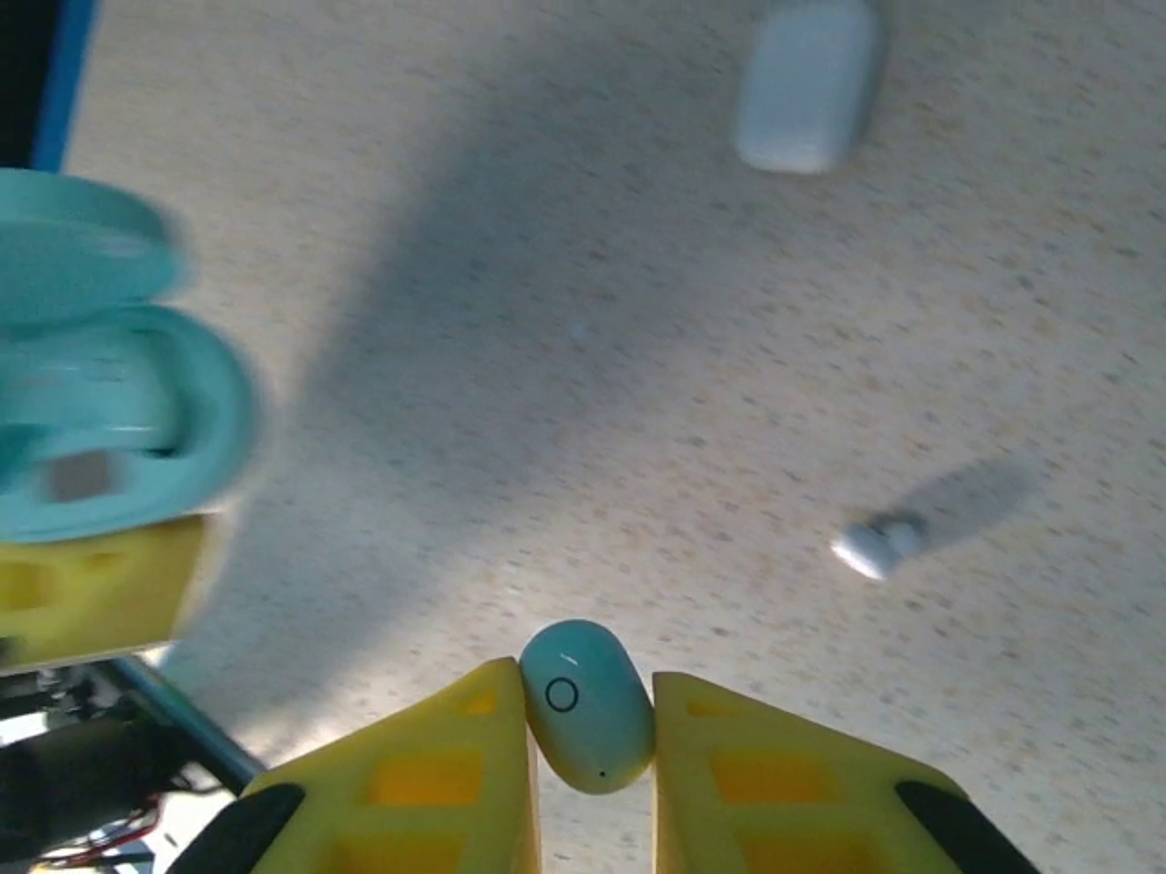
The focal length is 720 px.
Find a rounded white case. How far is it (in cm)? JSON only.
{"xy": [806, 82], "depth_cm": 24.7}
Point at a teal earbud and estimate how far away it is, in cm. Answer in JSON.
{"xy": [587, 716], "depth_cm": 8.4}
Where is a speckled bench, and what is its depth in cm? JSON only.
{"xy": [549, 274], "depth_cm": 31.8}
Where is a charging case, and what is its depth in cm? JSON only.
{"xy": [115, 425], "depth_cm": 12.2}
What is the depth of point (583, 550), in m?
0.305
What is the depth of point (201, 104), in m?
0.441
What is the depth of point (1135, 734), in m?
0.214
